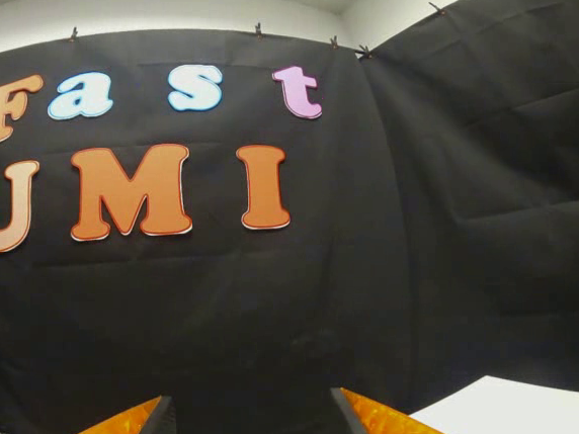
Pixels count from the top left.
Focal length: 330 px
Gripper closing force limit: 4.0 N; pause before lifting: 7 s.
Straight-line distance, the point at (198,26) to the spot at pixel (160,324)?
About 145.9 cm
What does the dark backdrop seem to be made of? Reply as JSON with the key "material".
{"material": "fabric"}
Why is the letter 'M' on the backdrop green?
The letter 'M' isn't green; it is orange.
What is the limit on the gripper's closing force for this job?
The gripper's closing force limit is 4.0 N.
How distant is the point at (299,68) from the point at (155,218)?
About 90.8 cm
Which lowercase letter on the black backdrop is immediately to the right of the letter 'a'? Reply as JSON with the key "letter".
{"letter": "s"}
The spot at pixel (160,324) and the point at (198,26): which of them is farther from the lens?
The point at (198,26)
